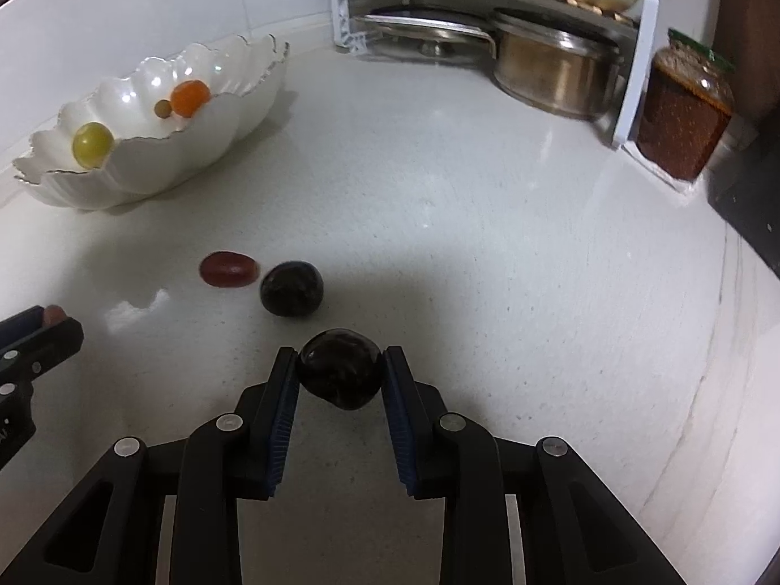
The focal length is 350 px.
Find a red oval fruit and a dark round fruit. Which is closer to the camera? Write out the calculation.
Red oval fruit: pixel (222, 268), depth ≈ 17.3 cm
Dark round fruit: pixel (339, 364), depth ≈ 10.7 cm
Depths: 10.7 < 17.3
Closer to the camera: dark round fruit
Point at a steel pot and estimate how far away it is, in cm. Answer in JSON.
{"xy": [559, 68], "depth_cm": 25.6}
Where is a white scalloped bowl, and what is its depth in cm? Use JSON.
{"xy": [157, 153], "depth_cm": 18.7}
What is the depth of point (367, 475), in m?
0.114
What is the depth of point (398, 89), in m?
0.340
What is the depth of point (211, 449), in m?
0.063
